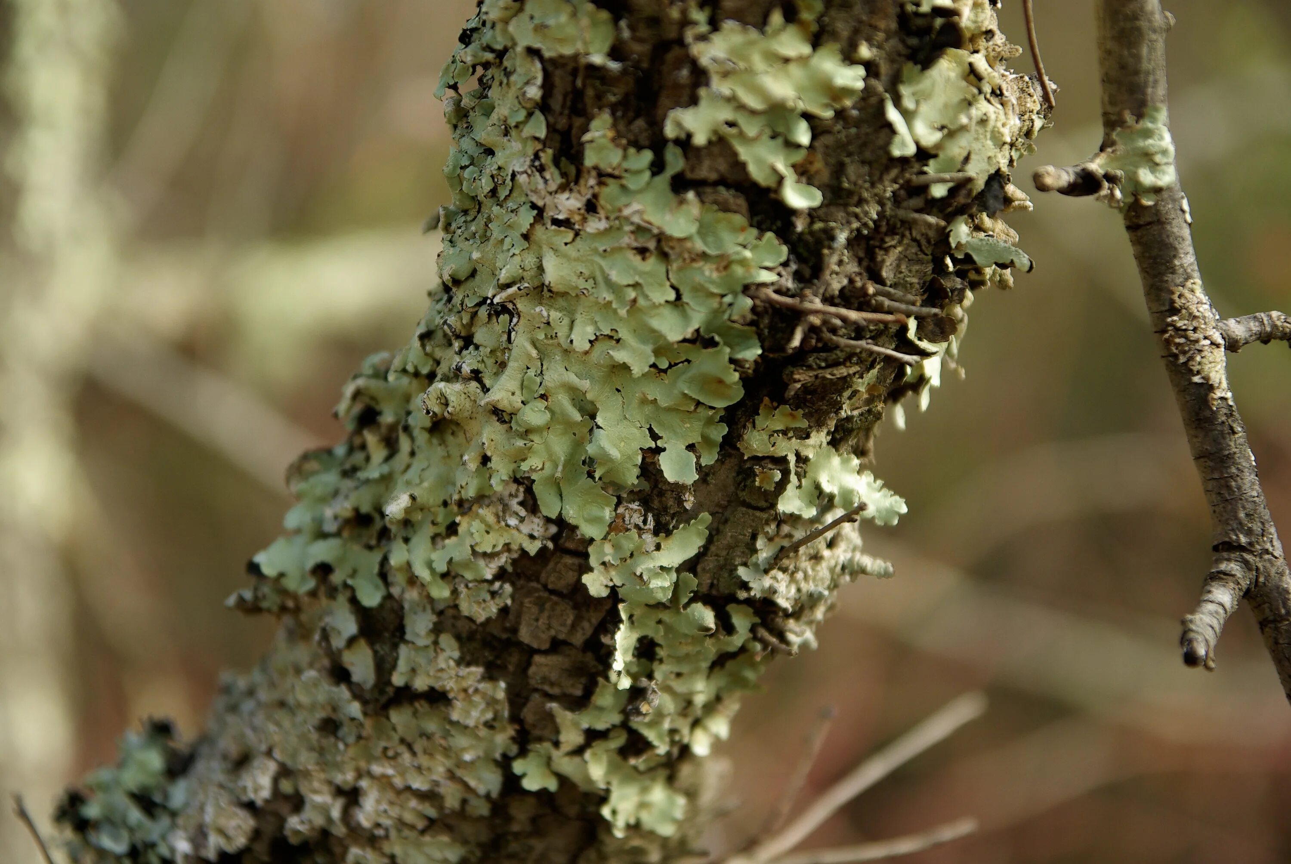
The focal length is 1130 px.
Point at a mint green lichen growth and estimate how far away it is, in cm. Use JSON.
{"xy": [1143, 156], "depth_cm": 19.3}
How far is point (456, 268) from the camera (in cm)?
20.4
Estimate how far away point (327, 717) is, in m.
0.229
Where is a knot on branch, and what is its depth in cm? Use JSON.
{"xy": [1215, 607], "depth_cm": 18.0}
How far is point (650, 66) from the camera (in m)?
0.178
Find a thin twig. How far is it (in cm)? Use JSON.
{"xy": [826, 309], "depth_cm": 17.9}
